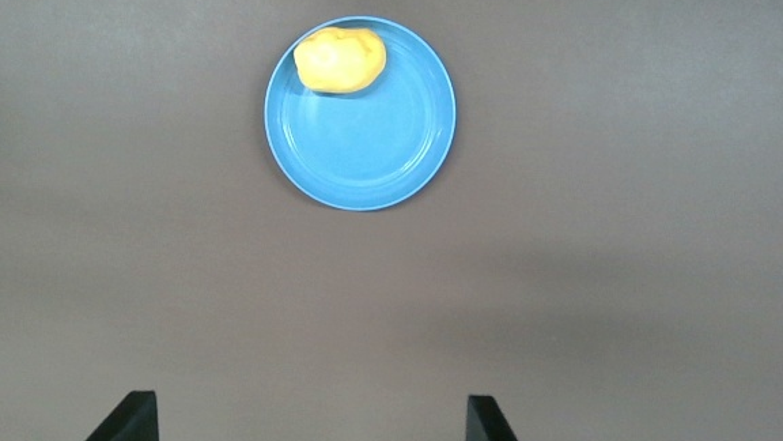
the yellow potato separation from fingertips (cm)	39.8
end effector tip to the light-blue plate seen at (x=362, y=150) distance (cm)	42.3
